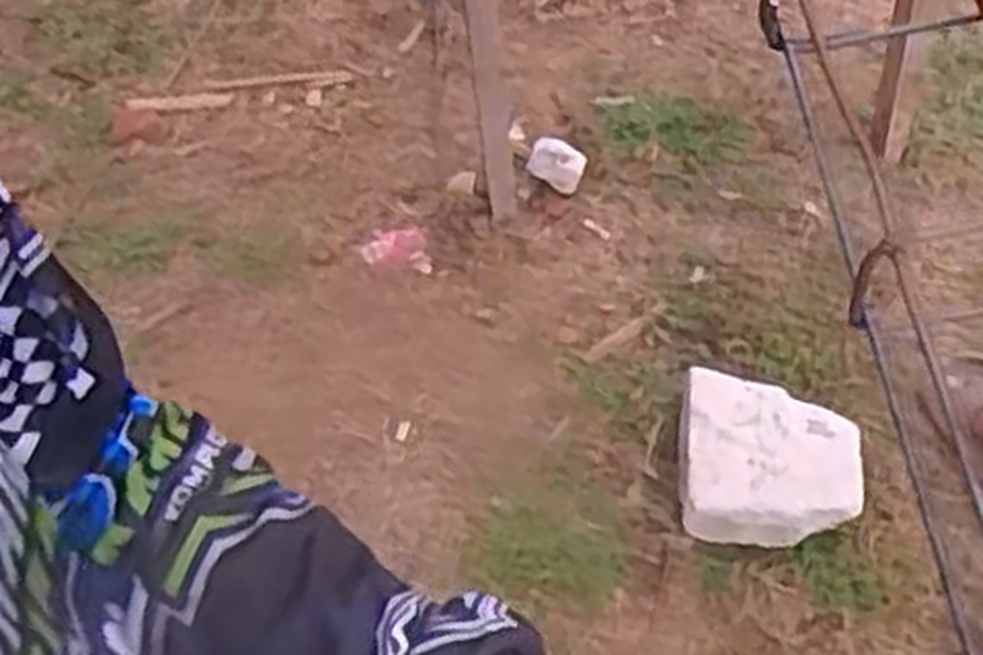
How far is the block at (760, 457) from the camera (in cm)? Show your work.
Edge pixels: (680, 459), (862, 459)
Physical size ≈ 21.6 cm
Apparent size = 862 − 680 = 182 px
Focal length ≈ 1270 px
Depth = focal length × physical size / apparent size = 1270 × 21.6 / 182 = 150.7 cm
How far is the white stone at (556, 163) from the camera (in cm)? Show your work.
Edge pixels: (531, 147), (581, 180)
Physical size ≈ 8.4 cm
Apparent size = √((581 − 531)² + (180 − 147)²) = 60 px
Depth = focal length × physical size / apparent size = 1270 × 8.4 / 60 = 177.8 cm
